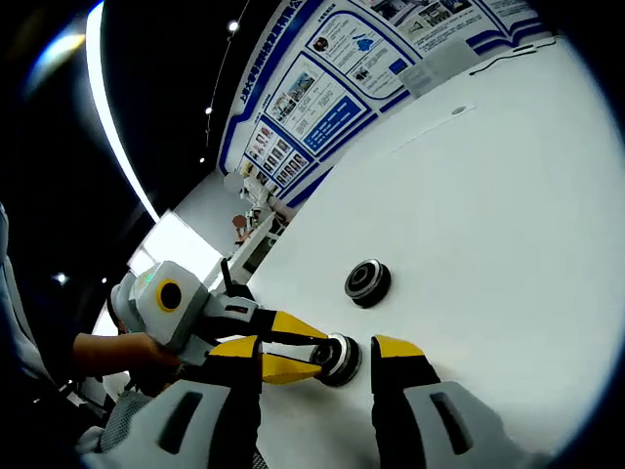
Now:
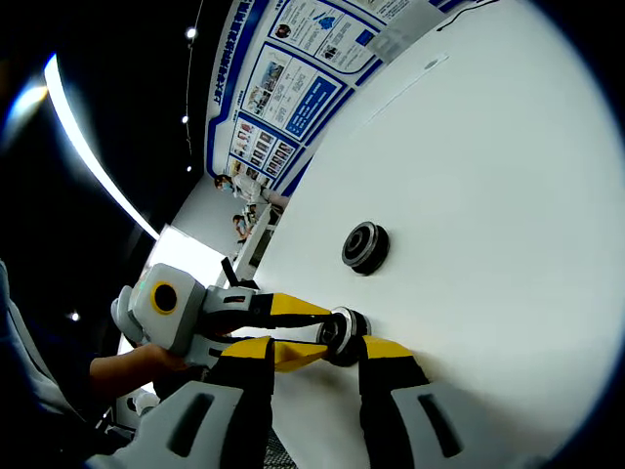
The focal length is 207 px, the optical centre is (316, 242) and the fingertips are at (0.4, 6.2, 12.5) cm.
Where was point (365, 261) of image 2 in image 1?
[367, 295]
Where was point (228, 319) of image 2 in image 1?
[226, 325]
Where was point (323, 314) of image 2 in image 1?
[321, 337]
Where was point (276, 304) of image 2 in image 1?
[278, 321]
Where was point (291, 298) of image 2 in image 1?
[292, 318]
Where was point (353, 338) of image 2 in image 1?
[347, 362]
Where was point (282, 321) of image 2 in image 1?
[280, 338]
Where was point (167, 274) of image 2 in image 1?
[175, 272]
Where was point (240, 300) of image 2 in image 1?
[243, 311]
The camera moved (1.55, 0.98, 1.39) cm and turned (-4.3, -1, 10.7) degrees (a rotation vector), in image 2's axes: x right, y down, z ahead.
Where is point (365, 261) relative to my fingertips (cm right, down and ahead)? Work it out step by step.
In image 1: (367, 295)
Lens distortion: too large to triangulate
Depth ≈ 15.4 cm
Right of the camera ≈ 3.8 cm
Down from the camera ≈ 1.5 cm
Offset = (right, down, depth) - fingertips = (3.8, 1.5, 15.4) - (0.4, 6.2, 12.5) = (3.4, -4.7, 2.9) cm
If I closed now, would that point be between the fingertips? no
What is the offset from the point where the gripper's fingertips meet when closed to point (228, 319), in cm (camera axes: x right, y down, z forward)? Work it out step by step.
In image 1: (226, 325)
Lens distortion: too large to triangulate
Depth ≈ 16.4 cm
Right of the camera ≈ -7.9 cm
Down from the camera ≈ 6.9 cm
Offset = (right, down, depth) - fingertips = (-7.9, 6.9, 16.4) - (0.4, 6.2, 12.5) = (-8.3, 0.7, 3.9) cm
If I closed now, would that point be between the fingertips? no
